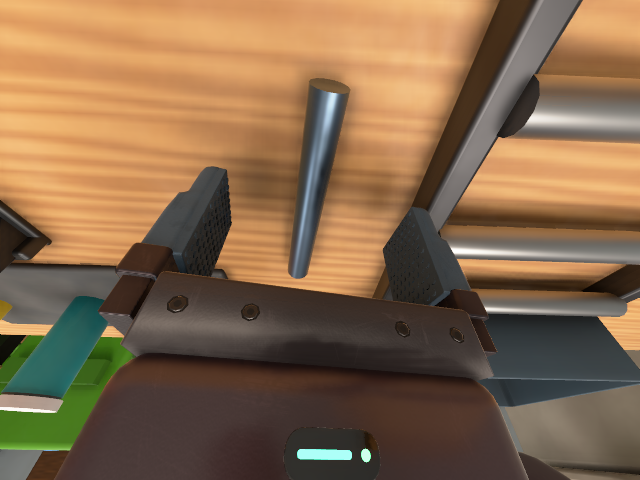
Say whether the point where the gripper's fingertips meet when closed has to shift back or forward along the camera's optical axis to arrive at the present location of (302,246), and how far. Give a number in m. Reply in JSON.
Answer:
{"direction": "forward", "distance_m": 0.033}

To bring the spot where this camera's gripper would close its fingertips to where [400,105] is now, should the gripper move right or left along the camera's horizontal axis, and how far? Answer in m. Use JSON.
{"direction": "right", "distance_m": 0.040}

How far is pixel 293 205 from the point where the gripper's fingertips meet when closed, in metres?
0.034

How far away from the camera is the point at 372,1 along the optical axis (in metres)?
0.085

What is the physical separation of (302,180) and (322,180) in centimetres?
1.1

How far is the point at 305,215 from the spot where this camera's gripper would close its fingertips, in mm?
13

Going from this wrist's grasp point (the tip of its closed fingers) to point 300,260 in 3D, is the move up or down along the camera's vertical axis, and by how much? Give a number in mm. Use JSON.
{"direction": "down", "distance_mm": 29}

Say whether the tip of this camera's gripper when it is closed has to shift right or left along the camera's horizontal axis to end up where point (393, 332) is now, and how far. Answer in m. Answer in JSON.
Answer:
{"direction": "right", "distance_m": 0.022}

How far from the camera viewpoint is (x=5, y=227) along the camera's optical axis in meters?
0.165

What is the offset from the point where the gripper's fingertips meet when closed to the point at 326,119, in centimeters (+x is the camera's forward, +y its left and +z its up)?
(-3.2, -0.4, 3.8)

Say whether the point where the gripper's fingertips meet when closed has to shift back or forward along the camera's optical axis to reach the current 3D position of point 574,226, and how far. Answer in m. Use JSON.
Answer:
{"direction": "forward", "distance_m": 0.039}

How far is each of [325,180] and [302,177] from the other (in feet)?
0.041

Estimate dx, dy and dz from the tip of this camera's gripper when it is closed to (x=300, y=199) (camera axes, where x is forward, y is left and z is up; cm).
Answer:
(0.4, 1.0, 1.0)

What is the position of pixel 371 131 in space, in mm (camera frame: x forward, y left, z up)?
(120, -27, 56)

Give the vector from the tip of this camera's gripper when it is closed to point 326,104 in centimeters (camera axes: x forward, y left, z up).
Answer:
(-3.6, -0.4, 4.2)

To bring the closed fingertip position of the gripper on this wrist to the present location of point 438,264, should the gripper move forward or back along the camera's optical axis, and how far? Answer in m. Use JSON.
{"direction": "back", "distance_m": 0.032}

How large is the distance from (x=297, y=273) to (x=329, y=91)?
0.433ft

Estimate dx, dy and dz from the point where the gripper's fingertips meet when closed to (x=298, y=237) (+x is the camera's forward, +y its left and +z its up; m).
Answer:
(0.027, 0.013, -0.012)

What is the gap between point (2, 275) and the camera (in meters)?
0.216

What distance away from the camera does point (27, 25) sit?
3.59 inches
